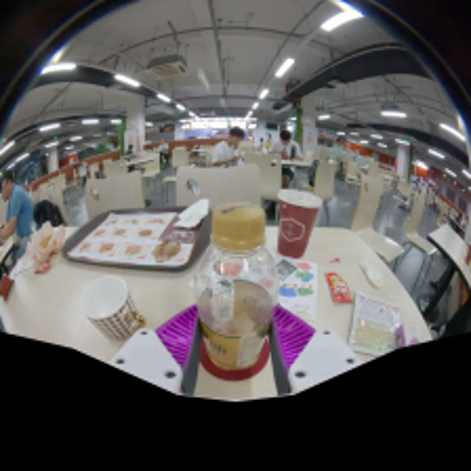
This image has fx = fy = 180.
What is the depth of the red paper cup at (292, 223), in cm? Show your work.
True size: about 6.6 cm
Endpoints: (280, 223), (314, 223)
Size in the image = 314 - 280 = 34 px
Depth = focal length * true size / size in the image = 180 * 6.6 / 34 = 34.9 cm
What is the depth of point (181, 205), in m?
0.70
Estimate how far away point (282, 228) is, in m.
0.35
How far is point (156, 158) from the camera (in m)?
3.12
